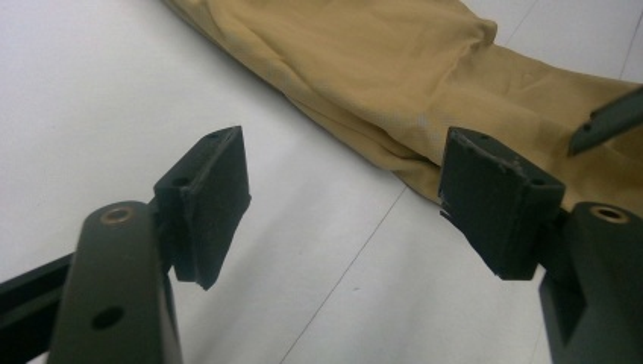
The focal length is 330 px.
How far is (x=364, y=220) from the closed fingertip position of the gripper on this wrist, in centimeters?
6.5

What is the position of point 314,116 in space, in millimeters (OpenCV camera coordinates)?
(-4, -37, 184)

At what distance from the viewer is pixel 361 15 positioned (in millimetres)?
224

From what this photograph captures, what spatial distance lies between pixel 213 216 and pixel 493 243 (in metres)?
0.07

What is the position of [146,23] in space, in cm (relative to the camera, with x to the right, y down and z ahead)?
(-10.4, -9.4, 19.3)

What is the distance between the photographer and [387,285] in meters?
0.15

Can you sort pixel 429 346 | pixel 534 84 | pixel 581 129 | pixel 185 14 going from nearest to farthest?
pixel 429 346
pixel 581 129
pixel 185 14
pixel 534 84

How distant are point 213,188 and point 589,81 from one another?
0.27 metres

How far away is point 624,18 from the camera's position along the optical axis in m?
0.33

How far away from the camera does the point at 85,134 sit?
15.4 cm

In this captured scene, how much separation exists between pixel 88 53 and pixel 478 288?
0.24 metres

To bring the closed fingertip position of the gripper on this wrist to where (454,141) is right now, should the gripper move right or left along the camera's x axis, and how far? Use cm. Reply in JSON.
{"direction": "right", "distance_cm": 3.6}

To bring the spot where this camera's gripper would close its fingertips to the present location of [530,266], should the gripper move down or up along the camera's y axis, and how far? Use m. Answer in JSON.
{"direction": "down", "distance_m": 0.026}

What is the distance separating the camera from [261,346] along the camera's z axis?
5.13 inches

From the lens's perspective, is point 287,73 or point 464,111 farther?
point 464,111

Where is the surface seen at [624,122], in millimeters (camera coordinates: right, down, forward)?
(139, -28, 150)

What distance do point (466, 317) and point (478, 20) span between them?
204mm

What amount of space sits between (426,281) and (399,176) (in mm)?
57

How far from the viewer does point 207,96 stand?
0.589ft

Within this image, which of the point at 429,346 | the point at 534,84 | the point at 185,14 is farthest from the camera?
the point at 534,84

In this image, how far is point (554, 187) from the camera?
0.07 metres

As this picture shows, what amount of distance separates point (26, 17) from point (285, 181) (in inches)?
6.55

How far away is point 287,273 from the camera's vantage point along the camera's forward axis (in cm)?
14.6

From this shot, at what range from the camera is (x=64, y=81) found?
6.47 inches

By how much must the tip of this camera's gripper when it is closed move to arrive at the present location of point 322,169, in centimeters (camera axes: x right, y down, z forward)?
(-0.4, -0.2, 6.7)

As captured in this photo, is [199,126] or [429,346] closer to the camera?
[429,346]
